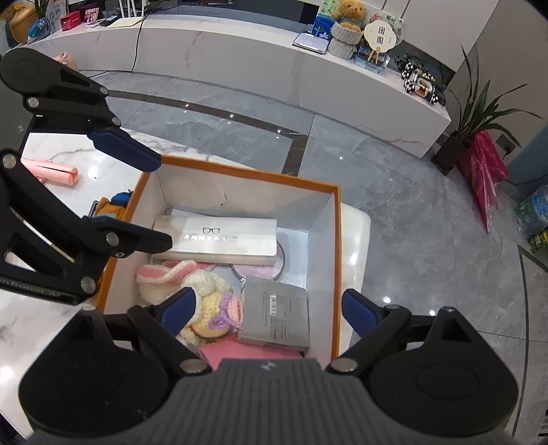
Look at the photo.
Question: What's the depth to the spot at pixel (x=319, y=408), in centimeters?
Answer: 4.0 cm

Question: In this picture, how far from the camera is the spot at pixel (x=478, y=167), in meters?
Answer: 1.017 m

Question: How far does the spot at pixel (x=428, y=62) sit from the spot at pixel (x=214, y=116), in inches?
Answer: 45.2 in

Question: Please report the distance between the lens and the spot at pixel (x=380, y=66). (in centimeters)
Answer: 92.9 cm

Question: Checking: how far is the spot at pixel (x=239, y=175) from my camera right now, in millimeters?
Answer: 270 mm

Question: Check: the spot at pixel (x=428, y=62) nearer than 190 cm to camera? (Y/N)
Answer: Y

